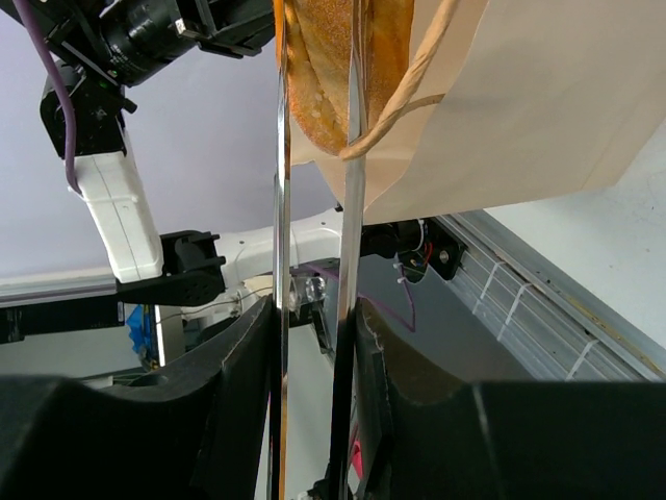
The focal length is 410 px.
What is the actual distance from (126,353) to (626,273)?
314.3 centimetres

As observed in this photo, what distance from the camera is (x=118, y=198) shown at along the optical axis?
429mm

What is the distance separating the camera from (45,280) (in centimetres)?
80.9

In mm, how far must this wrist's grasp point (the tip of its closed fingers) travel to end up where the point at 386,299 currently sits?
683

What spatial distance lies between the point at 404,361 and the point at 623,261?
0.409 meters

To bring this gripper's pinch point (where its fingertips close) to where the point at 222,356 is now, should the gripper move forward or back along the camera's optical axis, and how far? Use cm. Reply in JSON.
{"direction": "back", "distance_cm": 6.2}

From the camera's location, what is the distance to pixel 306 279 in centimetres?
112.8

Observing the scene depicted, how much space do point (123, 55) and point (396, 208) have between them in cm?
26.6

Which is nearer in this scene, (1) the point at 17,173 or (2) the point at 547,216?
(2) the point at 547,216

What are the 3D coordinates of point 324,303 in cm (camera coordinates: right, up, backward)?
(-2.5, -13.2, -113.6)

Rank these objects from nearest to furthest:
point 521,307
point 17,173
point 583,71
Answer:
point 583,71 < point 521,307 < point 17,173

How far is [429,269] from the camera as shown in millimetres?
687

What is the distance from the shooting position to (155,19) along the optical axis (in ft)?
1.017

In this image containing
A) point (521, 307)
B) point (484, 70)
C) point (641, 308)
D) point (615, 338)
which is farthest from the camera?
point (521, 307)

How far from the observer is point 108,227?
17.68 inches

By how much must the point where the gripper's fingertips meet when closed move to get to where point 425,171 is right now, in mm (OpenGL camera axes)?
(65, 70, -110)

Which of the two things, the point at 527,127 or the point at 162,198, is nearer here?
the point at 527,127

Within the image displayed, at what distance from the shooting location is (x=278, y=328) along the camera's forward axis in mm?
126

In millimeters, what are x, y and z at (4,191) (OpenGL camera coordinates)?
(-575, 114, -705)

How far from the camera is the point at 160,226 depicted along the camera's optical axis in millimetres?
845

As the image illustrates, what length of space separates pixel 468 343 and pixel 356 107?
0.560 metres

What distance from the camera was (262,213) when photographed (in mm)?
920

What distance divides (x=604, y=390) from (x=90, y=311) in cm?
105.2

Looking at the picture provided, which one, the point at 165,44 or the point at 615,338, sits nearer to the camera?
the point at 165,44

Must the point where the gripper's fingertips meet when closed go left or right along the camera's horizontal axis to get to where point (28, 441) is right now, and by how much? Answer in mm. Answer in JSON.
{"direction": "left", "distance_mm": 17}

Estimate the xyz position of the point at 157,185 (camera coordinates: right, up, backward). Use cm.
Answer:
(-34.3, 13.7, -79.3)

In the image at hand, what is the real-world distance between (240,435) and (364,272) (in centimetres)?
82.0
